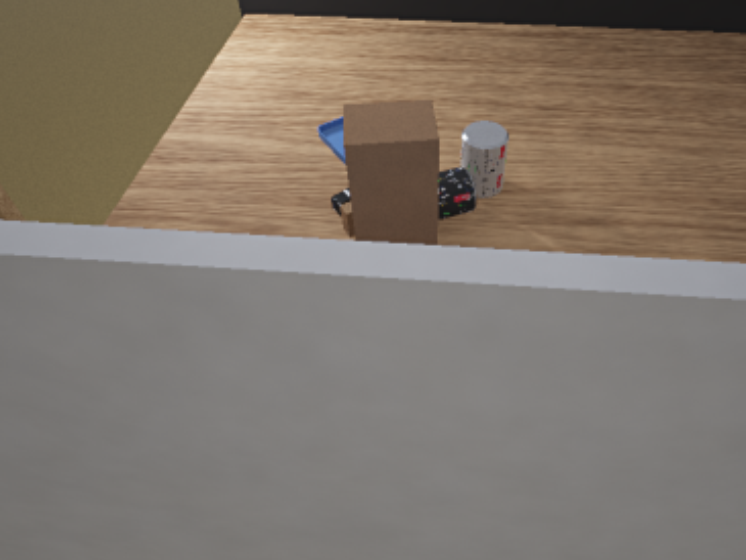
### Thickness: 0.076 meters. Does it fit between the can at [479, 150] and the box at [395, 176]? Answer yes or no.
Yes

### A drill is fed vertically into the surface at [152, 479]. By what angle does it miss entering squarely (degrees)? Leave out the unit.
90

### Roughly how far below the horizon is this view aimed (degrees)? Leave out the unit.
50

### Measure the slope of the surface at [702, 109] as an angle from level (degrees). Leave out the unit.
0

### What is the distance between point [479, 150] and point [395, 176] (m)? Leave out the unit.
0.241

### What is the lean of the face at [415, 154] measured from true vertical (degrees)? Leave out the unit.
0

